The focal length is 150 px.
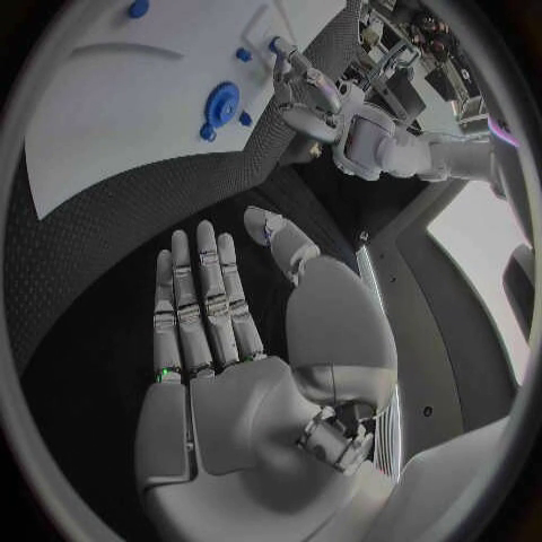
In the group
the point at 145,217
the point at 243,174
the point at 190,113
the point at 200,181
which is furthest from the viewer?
the point at 243,174

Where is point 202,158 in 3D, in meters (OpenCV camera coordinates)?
(-0.118, -0.166, 0.236)

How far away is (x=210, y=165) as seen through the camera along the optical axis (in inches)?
10.65

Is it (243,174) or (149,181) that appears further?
(243,174)

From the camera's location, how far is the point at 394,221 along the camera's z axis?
7.141 ft

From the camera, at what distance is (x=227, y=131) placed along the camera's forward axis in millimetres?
231

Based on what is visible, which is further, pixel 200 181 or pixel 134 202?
pixel 200 181

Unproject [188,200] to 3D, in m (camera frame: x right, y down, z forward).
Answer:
(-0.168, -0.121, 0.286)

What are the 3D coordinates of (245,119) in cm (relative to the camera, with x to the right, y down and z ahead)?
(-3.9, -22.3, 22.5)

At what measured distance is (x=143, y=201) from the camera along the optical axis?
17.7 centimetres

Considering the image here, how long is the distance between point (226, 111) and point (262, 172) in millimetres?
421

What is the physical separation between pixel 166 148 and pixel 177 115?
0.128ft

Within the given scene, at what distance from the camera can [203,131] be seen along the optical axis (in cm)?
17.8

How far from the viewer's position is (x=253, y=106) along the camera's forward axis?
9.13 inches

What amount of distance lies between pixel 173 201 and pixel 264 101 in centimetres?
24.9

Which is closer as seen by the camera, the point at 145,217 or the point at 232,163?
the point at 145,217

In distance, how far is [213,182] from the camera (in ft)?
1.083

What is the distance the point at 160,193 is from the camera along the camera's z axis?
0.201m

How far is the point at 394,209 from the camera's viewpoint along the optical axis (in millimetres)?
2342

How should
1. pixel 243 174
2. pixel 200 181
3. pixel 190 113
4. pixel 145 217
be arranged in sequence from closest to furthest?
pixel 190 113 → pixel 145 217 → pixel 200 181 → pixel 243 174

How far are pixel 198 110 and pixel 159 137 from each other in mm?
60

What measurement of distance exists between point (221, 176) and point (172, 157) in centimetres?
18.1

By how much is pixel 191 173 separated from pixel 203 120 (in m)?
0.089
